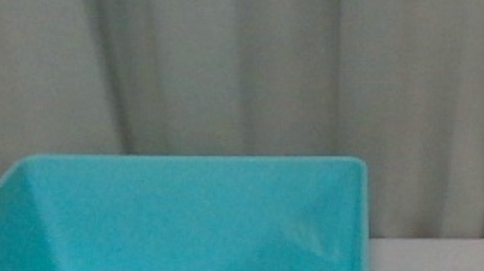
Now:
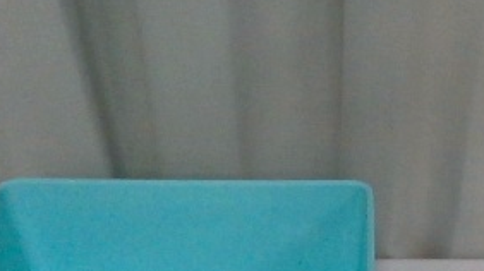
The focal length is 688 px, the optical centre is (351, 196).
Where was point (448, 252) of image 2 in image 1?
[438, 232]
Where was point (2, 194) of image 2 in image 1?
[22, 169]
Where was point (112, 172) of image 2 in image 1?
[125, 152]
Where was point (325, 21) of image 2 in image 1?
[322, 12]
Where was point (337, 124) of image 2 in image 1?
[333, 109]
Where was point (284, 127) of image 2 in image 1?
[284, 112]
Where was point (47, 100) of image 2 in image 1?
[65, 83]
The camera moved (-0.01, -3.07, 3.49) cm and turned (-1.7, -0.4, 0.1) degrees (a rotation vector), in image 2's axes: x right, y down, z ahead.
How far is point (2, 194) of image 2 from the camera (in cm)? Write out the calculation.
In image 1: (22, 169)
Lens distortion: small
Without the rotation = (22, 169) rotated by (1.7, 0.4, -0.1) degrees = (27, 149)
Shift in y = 149 - 194 = -45 px
Pixels from centre = 149 - 196 = -47 px
Depth = (focal length * move down - pixels from centre * move ahead) / shift = (688 * (-3.07) - (-47) * 3.49) / (-45) = (-2112.16 - (-164.03)) / (-45) = -1948.13 / (-45) = 43.3 cm
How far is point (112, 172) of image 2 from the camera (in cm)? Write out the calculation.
In image 1: (125, 152)
Lens distortion: small
Without the rotation = (125, 152) rotated by (1.7, 0.4, -0.1) degrees = (130, 132)
Shift in y = 132 - 172 = -40 px
Pixels from centre = 132 - 196 = -64 px
Depth = (focal length * move down - pixels from centre * move ahead) / shift = (688 * (-3.07) - (-64) * 3.49) / (-40) = (-2112.16 - (-223.36)) / (-40) = -1888.8 / (-40) = 47.2 cm
